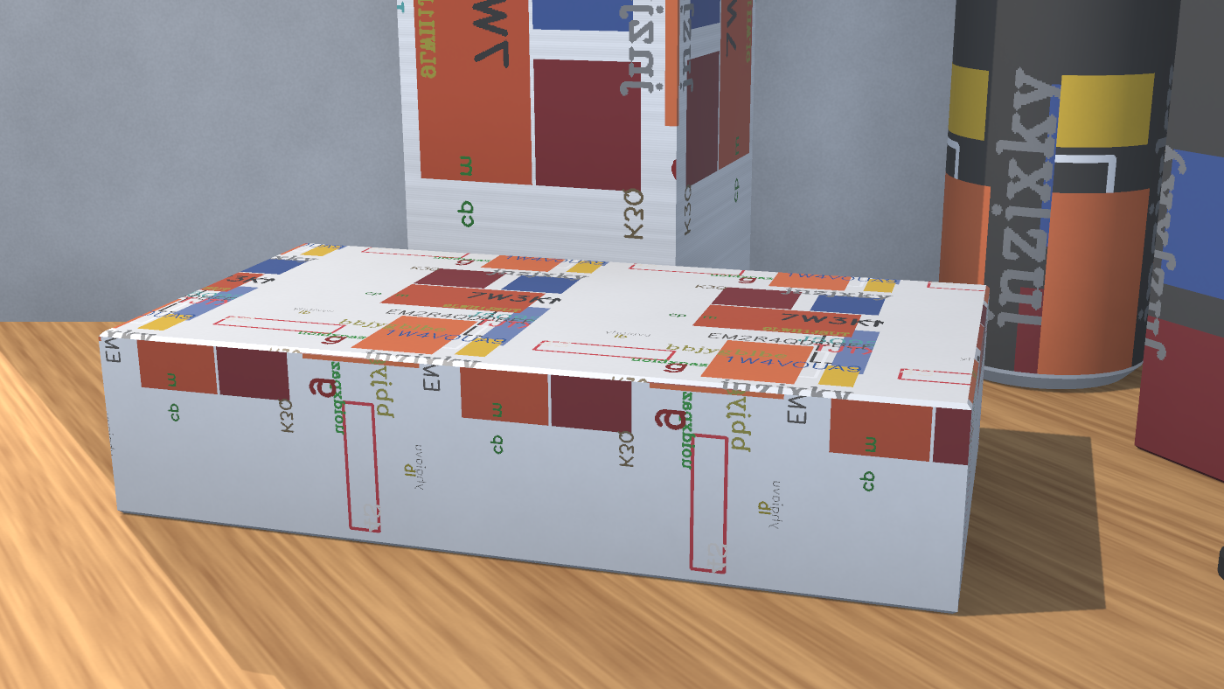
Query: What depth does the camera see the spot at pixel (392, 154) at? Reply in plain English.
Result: It's about 0.405 m away.
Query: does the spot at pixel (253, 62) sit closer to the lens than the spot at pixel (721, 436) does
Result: no
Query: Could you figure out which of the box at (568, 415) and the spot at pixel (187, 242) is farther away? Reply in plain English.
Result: I'd go with the spot at pixel (187, 242).
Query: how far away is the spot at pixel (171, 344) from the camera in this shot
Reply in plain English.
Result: 0.269 m, roughly.
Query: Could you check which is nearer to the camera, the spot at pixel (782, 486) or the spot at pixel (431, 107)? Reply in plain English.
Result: The spot at pixel (782, 486) sits closer.
